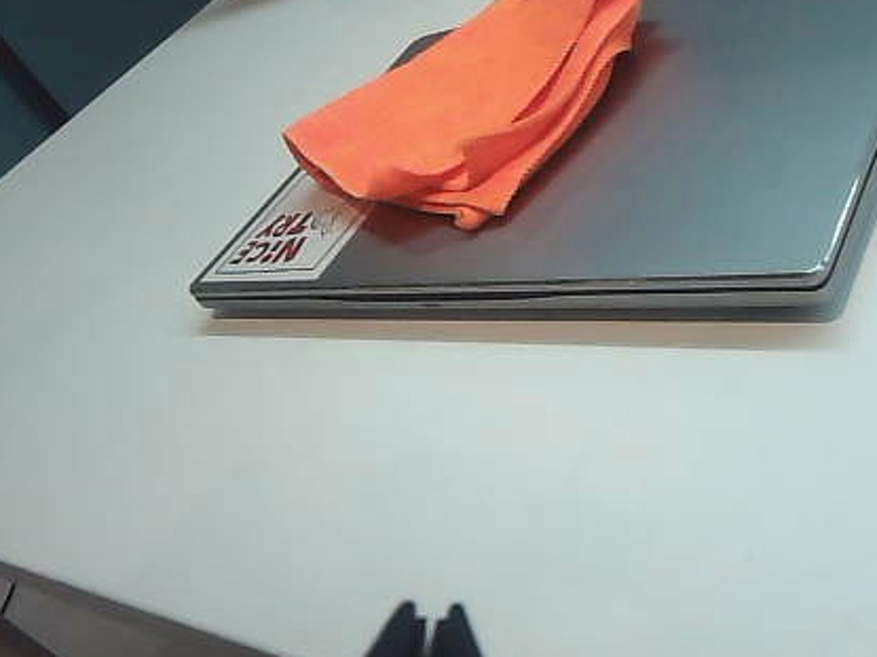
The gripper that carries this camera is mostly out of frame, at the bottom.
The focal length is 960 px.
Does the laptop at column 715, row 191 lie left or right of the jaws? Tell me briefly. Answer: Should be right.
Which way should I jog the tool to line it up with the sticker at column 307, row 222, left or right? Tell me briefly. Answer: I'd say left.
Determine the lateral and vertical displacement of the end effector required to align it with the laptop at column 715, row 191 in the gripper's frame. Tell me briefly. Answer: Shift 7.0 centimetres to the right and 6.6 centimetres down.
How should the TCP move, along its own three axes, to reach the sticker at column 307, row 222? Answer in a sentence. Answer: You'd move 10.3 centimetres to the left, 14.1 centimetres down and 34.5 centimetres forward.
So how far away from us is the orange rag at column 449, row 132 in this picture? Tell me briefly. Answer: Approximately 42.2 centimetres.
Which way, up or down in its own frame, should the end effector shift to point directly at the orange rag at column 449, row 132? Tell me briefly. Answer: It's down in the gripper's frame.
